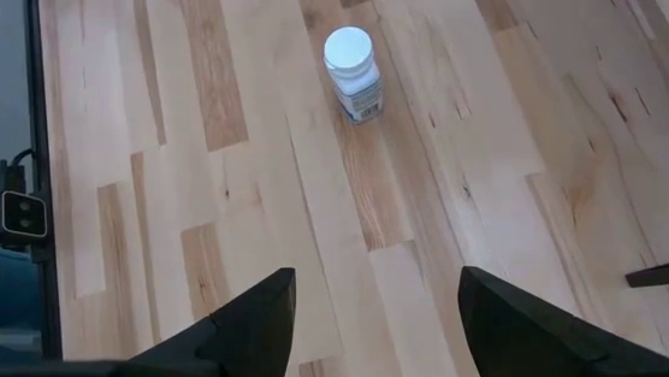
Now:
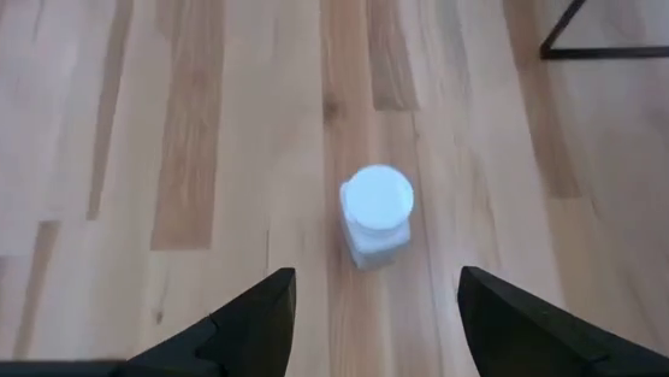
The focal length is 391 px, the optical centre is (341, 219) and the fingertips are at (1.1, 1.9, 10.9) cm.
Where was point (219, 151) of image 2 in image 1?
[236, 73]
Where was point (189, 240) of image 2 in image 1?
[233, 139]
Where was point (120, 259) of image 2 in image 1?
[190, 164]
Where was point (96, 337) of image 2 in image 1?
[189, 216]
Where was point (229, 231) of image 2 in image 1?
[259, 126]
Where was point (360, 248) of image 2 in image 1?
[345, 91]
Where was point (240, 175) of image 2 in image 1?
[256, 85]
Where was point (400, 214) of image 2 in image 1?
[365, 50]
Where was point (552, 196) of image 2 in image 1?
[496, 30]
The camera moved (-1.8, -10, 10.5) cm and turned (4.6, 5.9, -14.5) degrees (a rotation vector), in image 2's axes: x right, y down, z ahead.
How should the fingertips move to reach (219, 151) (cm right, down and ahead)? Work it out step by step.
Match in image 1: (236, 73)
Lens distortion: small
With the camera's turn undone = (236, 73) rotated by (-4.6, -5.9, 14.5) degrees = (232, 78)
Shift in y = 78 - 151 = -73 px
Pixels from centre = 78 - 219 = -141 px
Depth = (focal length * move down - pixels from centre * move ahead) / shift = (391 * (-10) - (-141) * 10.5) / (-73) = (-3910 - (-1480.5)) / (-73) = -2429.5 / (-73) = 33.3 cm
Right of the camera = (x - centre x) * depth / focal length = (219 - 341) * 33.3 / 391 = -10.4 cm
Down from the camera = (y - centre y) * depth / focal length = (151 - 219) * 33.3 / 391 = -5.8 cm
From the fingertips = (right, down, depth) - fingertips = (-10.4, -5.8, 33.3) - (1.1, 1.9, 10.9) = (-11.5, -7.7, 22.4) cm
Between the fingers? no
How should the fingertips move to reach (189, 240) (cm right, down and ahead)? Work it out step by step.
Match in image 1: (233, 139)
Lens distortion: small
With the camera's turn undone = (233, 139) rotated by (-4.6, -5.9, 14.5) degrees = (211, 139)
Shift in y = 139 - 240 = -101 px
Pixels from centre = 139 - 219 = -80 px
Depth = (focal length * move down - pixels from centre * move ahead) / shift = (391 * (-10) - (-80) * 10.5) / (-101) = (-3910 - (-840)) / (-101) = -3070 / (-101) = 30.4 cm
Right of the camera = (x - centre x) * depth / focal length = (189 - 341) * 30.4 / 391 = -11.8 cm
Down from the camera = (y - centre y) * depth / focal length = (240 - 219) * 30.4 / 391 = 1.6 cm
From the fingertips = (right, down, depth) - fingertips = (-11.8, 1.6, 30.4) - (1.1, 1.9, 10.9) = (-12.9, -0.3, 19.5) cm
Between the fingers? no
